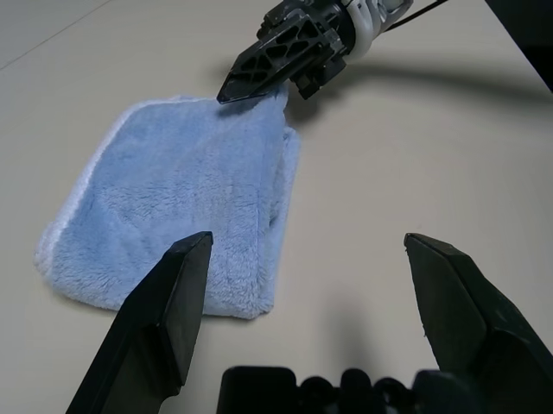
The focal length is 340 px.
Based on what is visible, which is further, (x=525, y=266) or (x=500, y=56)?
(x=500, y=56)

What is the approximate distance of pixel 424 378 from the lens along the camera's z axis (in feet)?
0.216

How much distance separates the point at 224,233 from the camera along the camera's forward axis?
19.7 centimetres

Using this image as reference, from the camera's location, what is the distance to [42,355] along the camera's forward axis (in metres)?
0.171

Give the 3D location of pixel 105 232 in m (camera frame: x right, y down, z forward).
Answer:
(-0.104, 0.014, 0.209)

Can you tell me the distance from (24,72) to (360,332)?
0.433 metres

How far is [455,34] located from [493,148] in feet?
0.724

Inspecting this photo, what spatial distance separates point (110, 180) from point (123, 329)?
0.188 meters

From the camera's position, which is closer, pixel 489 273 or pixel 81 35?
pixel 489 273

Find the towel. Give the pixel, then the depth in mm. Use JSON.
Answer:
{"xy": [182, 216], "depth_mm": 211}

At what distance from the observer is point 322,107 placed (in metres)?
0.313

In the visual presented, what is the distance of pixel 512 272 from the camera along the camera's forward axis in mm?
196

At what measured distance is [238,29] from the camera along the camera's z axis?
0.427 m

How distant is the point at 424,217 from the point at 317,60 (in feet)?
0.452

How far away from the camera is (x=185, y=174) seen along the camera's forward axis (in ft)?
0.750

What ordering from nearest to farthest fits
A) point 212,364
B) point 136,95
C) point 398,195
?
point 212,364
point 398,195
point 136,95

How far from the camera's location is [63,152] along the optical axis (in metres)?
0.276

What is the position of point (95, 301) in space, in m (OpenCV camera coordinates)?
(-0.096, 0.049, 0.181)
